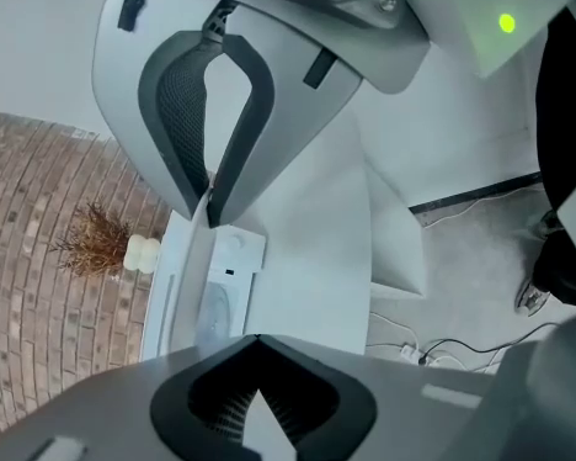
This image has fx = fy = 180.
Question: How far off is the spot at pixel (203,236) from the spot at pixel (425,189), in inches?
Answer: 35.4 in

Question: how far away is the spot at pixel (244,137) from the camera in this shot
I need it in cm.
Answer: 6.4 cm

